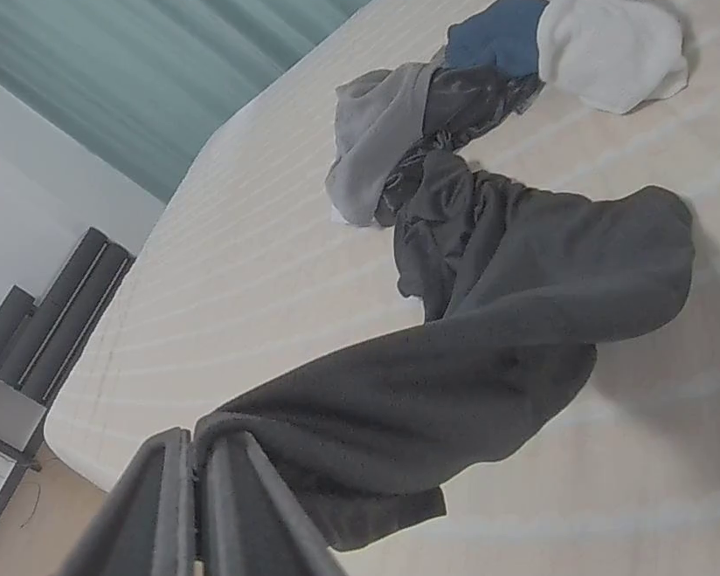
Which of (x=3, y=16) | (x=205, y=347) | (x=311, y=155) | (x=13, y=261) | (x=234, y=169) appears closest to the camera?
(x=205, y=347)

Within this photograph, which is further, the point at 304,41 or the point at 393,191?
the point at 304,41

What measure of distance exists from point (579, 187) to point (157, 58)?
2.170 meters

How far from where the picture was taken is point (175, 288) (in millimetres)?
1083

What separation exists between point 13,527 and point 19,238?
1962mm

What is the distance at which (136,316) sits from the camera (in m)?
1.174

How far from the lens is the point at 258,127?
1.391 m

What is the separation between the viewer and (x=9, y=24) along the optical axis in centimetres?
175.1

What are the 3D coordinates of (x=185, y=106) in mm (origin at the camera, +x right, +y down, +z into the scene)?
(-903, -976, 2190)

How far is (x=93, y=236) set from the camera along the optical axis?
8.842ft

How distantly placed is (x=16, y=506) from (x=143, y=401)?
2.616 metres

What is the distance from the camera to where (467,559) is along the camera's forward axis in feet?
1.077

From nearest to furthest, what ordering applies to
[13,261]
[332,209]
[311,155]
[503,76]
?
[503,76]
[332,209]
[311,155]
[13,261]

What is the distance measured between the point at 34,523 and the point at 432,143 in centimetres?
279.0

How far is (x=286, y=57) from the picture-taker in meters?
1.849

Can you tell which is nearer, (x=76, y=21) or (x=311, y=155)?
(x=311, y=155)

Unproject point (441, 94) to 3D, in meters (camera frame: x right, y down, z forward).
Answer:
(0.112, -0.231, 0.551)

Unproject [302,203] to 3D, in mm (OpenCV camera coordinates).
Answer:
(-103, -156, 848)

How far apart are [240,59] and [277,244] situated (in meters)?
1.482

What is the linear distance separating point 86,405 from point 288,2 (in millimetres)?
1652

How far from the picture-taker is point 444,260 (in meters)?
0.505

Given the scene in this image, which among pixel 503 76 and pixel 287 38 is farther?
pixel 287 38

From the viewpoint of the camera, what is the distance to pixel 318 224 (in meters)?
0.762
